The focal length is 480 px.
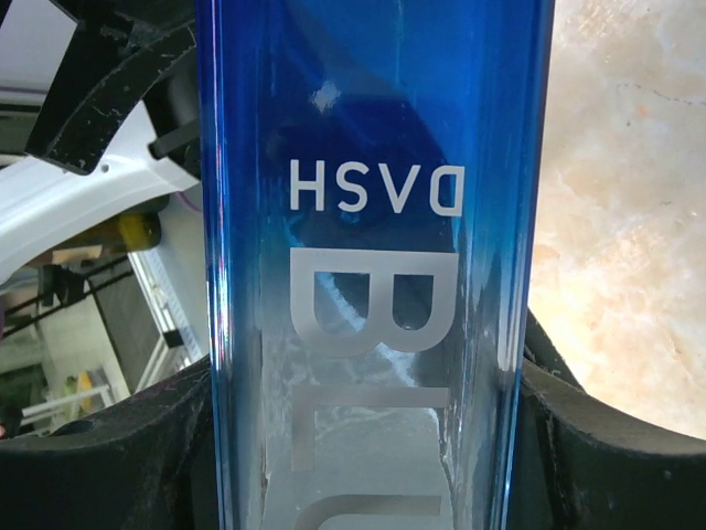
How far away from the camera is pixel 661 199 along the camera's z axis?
0.25 m

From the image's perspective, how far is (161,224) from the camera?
772 mm

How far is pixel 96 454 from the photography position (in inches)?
2.30

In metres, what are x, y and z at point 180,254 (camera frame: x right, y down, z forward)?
(-0.259, -0.016, 0.738)

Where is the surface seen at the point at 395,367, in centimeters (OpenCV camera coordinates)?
(0.8, 1.9, 8.7)

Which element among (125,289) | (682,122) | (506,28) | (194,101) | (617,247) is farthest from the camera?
(125,289)

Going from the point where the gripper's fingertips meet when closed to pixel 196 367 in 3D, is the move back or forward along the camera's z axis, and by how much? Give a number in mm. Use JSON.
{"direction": "back", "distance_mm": 41}

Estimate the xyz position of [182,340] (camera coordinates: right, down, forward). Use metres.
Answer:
(-0.266, 0.119, 0.765)

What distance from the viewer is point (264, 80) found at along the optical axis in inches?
3.18

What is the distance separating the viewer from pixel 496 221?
3.29 inches

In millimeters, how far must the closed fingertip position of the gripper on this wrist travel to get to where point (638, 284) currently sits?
195

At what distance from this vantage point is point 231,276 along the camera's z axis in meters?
0.09

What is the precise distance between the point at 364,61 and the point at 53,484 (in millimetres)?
72

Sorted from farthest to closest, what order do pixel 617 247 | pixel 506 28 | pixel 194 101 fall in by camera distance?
1. pixel 194 101
2. pixel 617 247
3. pixel 506 28

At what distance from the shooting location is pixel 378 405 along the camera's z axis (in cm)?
8.7

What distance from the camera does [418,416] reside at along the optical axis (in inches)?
3.44

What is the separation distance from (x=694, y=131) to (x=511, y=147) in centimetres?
21.4

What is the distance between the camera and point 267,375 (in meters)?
0.09

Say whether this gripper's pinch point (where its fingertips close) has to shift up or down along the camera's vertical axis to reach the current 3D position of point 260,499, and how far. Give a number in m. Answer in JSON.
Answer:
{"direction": "down", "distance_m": 0.024}

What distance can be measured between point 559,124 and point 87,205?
0.32 meters

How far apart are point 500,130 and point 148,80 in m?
0.14

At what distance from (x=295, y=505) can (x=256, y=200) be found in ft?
0.19

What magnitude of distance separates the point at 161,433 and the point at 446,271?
2.10 inches

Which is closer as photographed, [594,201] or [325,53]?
[325,53]

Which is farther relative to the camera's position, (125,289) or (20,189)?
(125,289)

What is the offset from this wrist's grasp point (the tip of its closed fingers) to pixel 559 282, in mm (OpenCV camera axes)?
(128, -10, 150)

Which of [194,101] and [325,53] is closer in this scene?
[325,53]
